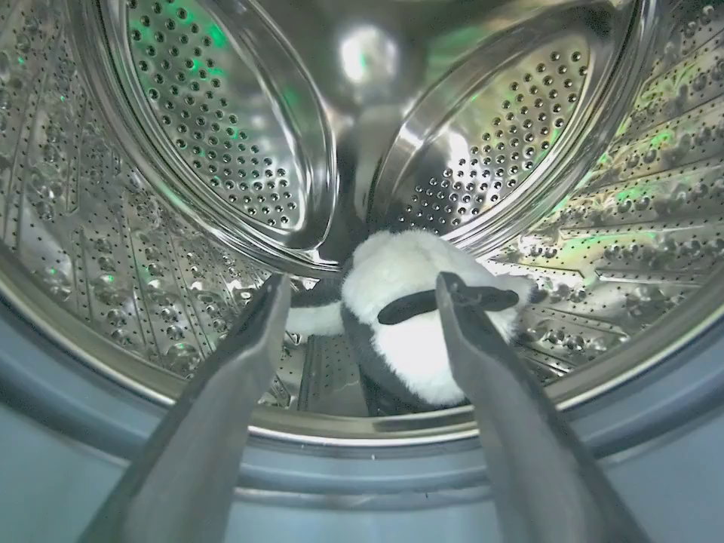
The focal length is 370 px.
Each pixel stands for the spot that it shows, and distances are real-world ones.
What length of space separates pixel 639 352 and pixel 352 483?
16.1cm

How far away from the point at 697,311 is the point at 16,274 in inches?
11.36

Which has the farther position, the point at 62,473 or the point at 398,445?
the point at 398,445

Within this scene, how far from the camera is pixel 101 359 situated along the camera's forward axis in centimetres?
15.9

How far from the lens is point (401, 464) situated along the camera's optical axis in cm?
19.9

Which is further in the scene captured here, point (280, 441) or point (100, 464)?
point (280, 441)

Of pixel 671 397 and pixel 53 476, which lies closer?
pixel 53 476

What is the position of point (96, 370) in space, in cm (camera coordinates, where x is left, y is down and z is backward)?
(11.1, 4.2, -15.5)

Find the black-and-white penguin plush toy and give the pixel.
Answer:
(412,317)

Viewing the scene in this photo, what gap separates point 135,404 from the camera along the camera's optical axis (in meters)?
0.16

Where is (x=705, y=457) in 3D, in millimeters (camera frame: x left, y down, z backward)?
(-141, 77, -143)

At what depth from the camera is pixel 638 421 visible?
6.55 inches

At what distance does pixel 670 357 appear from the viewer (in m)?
0.17

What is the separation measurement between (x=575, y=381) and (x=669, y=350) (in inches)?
1.89

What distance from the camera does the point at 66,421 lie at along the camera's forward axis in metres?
0.14

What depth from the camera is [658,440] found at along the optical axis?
0.16 meters

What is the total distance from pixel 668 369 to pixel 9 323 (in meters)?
0.27

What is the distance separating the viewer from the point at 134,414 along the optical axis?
0.526ft
